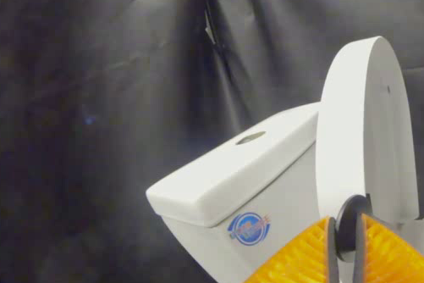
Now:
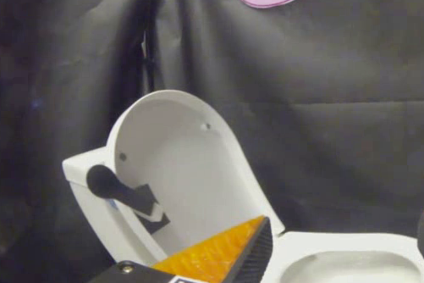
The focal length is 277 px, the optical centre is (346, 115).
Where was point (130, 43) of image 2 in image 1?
[194, 29]
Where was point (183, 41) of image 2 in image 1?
[256, 17]
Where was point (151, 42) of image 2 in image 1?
[218, 25]
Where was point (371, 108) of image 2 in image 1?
out of view
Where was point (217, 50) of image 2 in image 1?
[299, 22]
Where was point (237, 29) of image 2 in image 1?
out of view
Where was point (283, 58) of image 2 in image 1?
[384, 21]
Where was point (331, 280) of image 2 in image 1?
out of view
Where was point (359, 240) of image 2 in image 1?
out of view
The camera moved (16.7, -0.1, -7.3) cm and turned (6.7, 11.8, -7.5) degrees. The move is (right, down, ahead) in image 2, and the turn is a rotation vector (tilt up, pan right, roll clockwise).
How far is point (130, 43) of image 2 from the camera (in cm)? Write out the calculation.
Match in image 1: (194, 29)
Lens distortion: too large to triangulate
Estimated depth ≈ 59.3 cm
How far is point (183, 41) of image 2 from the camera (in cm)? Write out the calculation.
Match in image 1: (256, 17)
Lens distortion: too large to triangulate
Estimated depth ≈ 74.1 cm
